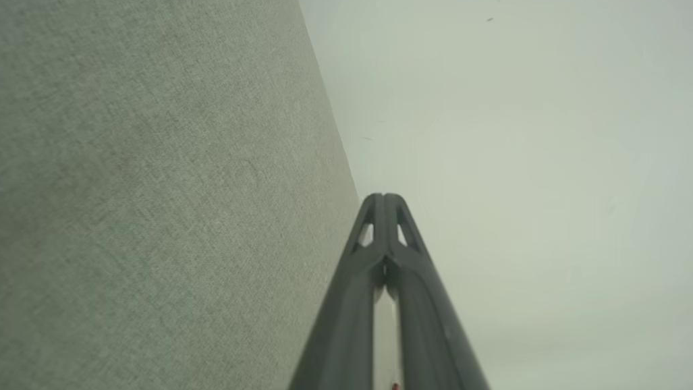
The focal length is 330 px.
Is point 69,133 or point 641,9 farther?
point 641,9

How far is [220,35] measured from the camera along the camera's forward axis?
0.216 meters

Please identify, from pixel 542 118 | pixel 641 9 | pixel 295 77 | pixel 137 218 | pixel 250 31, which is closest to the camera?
pixel 137 218

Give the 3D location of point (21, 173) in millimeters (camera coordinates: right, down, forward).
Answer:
(-111, -7, 113)

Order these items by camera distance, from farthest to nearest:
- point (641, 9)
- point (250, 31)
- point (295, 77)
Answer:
point (641, 9) > point (295, 77) > point (250, 31)

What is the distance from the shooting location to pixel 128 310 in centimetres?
14.4

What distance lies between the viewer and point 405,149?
643 mm

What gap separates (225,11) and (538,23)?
500 millimetres

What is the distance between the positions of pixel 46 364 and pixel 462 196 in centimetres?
62.6

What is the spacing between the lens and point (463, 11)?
508 millimetres

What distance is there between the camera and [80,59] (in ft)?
0.435

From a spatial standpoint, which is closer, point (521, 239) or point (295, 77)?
point (295, 77)

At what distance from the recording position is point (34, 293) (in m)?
0.114

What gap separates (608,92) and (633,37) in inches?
3.61

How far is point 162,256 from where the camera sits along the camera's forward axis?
162 millimetres

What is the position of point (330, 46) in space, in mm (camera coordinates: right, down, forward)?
(-27, -260, 569)

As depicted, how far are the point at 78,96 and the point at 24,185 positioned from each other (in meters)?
0.040

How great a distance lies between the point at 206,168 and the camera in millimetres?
191

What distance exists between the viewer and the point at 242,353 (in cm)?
20.8

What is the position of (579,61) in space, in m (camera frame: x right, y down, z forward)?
(0.388, -0.223, 0.505)

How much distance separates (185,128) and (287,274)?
13.7cm

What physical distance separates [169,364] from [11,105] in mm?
126
